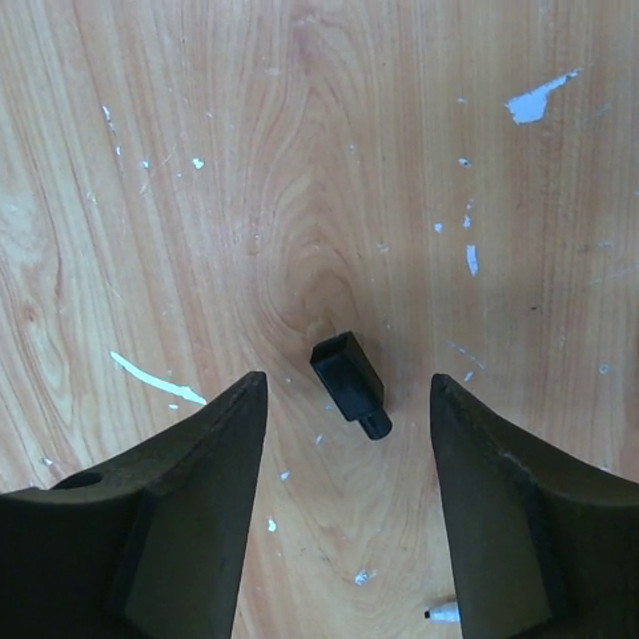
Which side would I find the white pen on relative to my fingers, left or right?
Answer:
Right.
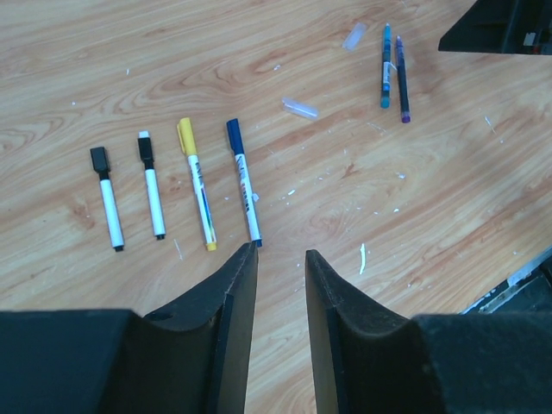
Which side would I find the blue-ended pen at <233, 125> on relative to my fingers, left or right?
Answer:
Left.
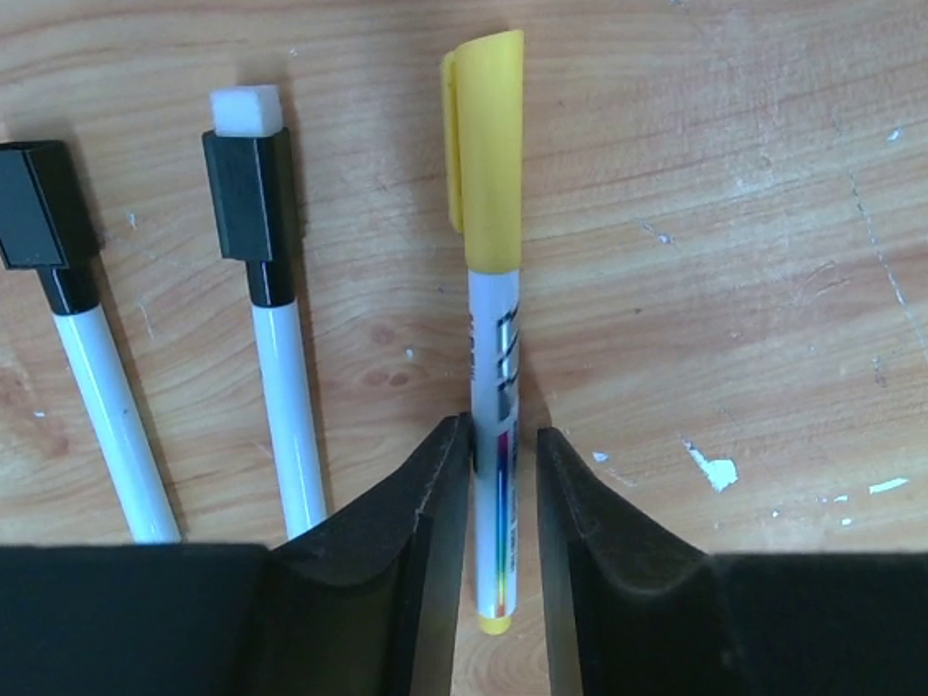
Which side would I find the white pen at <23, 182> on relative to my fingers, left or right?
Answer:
Left.
